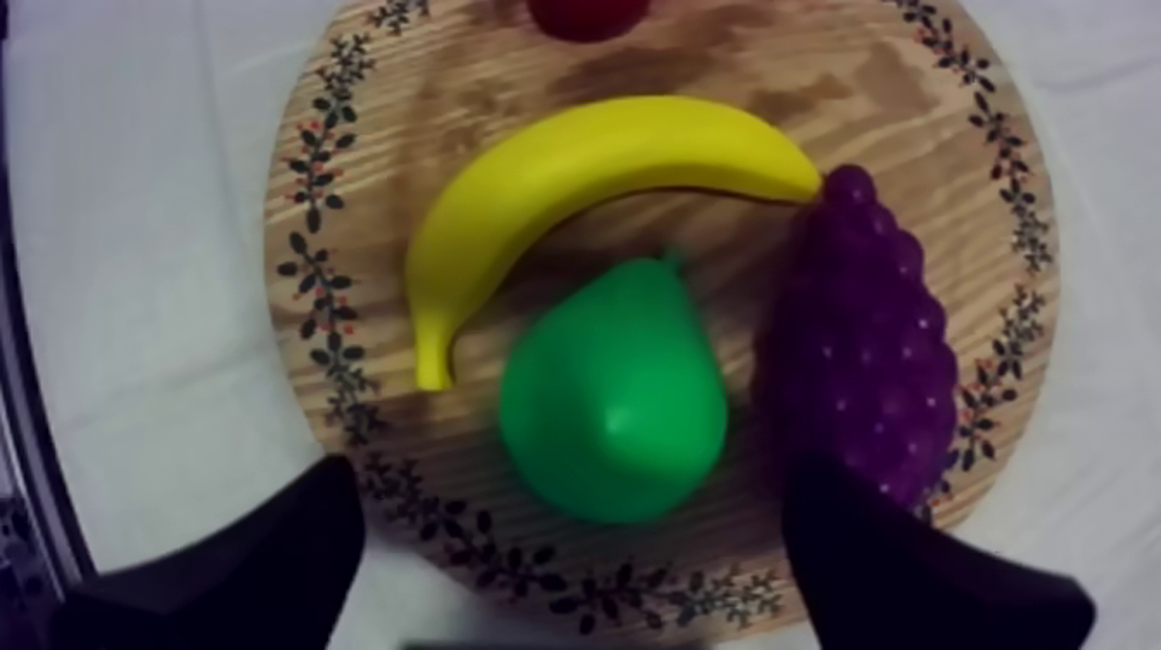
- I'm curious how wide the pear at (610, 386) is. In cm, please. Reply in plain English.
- Looks like 5.9 cm.
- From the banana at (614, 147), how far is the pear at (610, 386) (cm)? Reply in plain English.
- About 7.5 cm apart.
